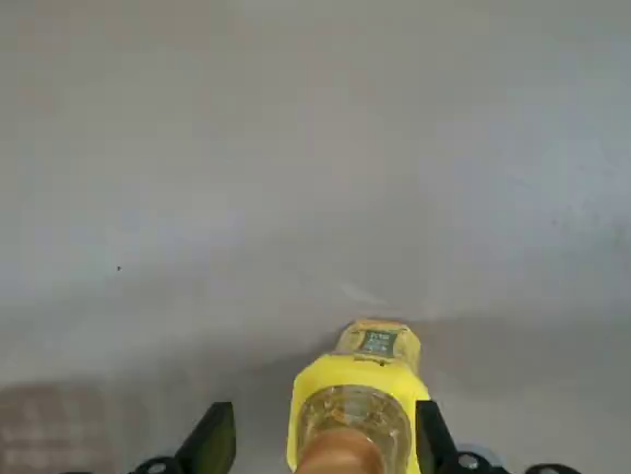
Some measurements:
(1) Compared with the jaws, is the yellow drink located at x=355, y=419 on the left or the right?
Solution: Right!
